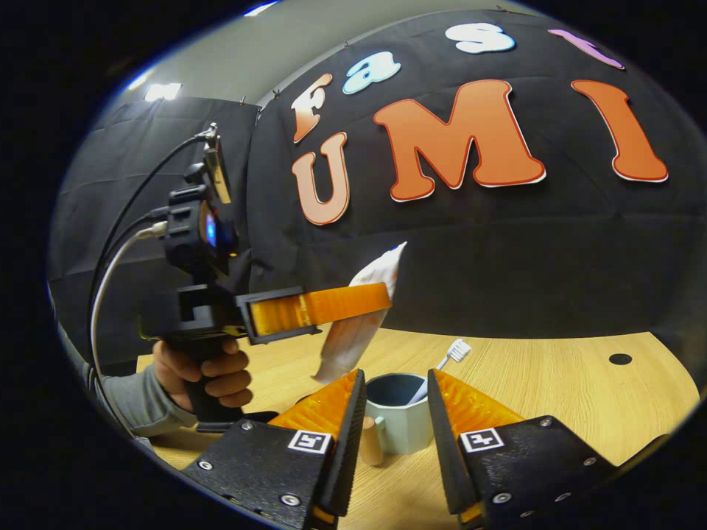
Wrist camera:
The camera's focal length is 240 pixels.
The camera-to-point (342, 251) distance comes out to 70.3 cm.
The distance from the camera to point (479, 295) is 45.3 cm.
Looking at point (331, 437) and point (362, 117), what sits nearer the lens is point (331, 437).
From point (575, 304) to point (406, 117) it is 60.3 cm.
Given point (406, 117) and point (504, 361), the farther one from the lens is point (406, 117).
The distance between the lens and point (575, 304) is 30.4 cm.
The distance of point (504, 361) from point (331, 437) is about 39.7 cm.
